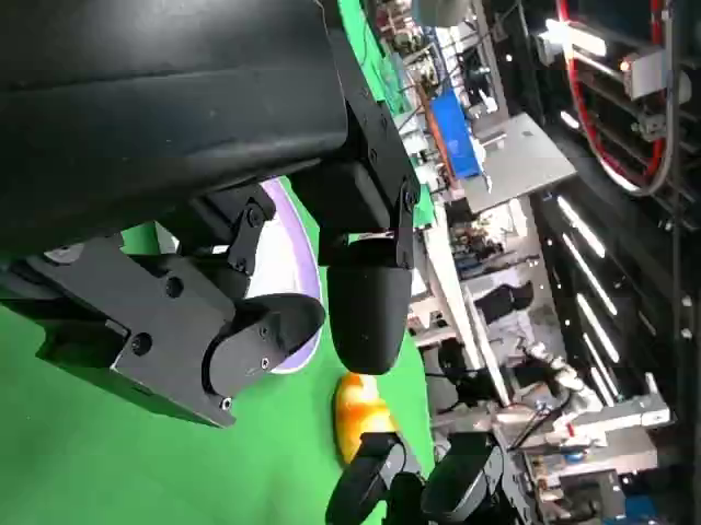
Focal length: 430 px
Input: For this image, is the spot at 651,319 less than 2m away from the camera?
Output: no
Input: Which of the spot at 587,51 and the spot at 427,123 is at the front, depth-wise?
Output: the spot at 427,123
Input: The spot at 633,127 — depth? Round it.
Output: 4.9m
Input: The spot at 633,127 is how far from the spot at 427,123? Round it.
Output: 5.0m
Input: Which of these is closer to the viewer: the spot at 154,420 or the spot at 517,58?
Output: the spot at 154,420
